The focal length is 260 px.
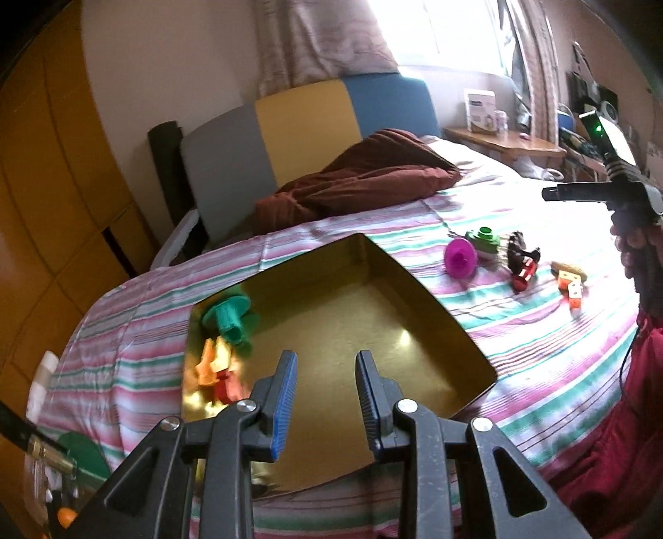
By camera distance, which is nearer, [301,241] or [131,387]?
[131,387]

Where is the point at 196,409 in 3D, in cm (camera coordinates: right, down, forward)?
(-13.8, 12.8, 22.3)

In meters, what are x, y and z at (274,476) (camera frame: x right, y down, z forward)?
(-0.049, 0.180, 0.191)

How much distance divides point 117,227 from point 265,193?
2.632 ft

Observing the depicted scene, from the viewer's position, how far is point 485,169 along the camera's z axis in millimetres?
582

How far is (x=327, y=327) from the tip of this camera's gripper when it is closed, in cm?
18.5

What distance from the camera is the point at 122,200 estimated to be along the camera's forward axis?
98.4 centimetres

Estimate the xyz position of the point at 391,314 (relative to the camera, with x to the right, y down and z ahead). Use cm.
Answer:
(7.9, 3.3, 30.4)

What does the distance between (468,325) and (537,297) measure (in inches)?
5.00

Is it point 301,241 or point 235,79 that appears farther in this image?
point 235,79

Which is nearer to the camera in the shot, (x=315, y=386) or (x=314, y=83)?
(x=315, y=386)

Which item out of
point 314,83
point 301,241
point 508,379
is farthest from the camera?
point 314,83

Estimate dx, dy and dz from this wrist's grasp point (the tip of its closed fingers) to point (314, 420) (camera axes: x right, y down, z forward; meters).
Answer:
(-0.012, 0.097, 0.100)

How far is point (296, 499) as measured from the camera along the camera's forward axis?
170mm

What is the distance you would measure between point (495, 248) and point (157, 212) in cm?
153.0

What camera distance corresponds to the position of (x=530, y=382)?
18.8 cm

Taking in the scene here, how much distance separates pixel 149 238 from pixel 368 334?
1425 mm

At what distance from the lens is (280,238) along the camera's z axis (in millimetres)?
513

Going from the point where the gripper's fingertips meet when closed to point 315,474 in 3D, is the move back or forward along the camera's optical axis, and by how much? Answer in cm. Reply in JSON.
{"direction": "forward", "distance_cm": 5.7}

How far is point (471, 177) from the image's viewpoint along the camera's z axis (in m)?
0.568

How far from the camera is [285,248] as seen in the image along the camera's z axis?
479 mm

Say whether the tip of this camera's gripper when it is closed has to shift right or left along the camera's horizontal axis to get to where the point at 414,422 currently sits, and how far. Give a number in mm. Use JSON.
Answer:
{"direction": "right", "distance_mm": 27}

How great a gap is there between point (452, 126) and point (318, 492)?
1578 millimetres

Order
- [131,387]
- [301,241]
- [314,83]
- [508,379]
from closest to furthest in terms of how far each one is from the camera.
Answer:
1. [508,379]
2. [131,387]
3. [301,241]
4. [314,83]

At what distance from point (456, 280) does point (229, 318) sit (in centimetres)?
31.4

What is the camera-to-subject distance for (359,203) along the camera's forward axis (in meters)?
0.512

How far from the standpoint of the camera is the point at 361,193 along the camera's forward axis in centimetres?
50.4
